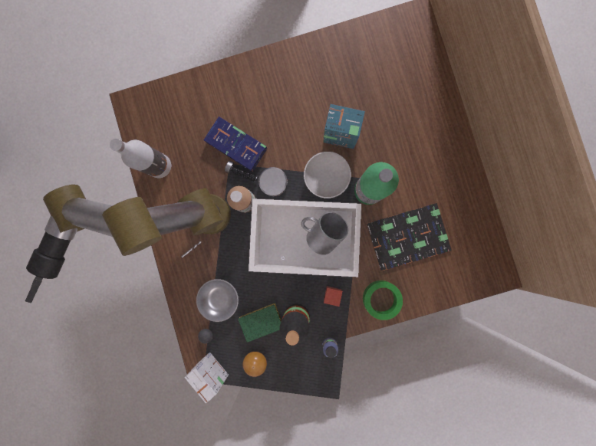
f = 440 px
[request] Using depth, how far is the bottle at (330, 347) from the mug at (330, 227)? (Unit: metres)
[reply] roughly 0.34 metres
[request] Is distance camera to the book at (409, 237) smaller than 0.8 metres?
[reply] no
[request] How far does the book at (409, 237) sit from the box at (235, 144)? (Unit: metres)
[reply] roughly 0.58 metres
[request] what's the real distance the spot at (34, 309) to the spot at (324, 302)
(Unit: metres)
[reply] roughly 1.55 metres
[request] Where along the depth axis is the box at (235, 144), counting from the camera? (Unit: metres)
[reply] roughly 1.31 metres
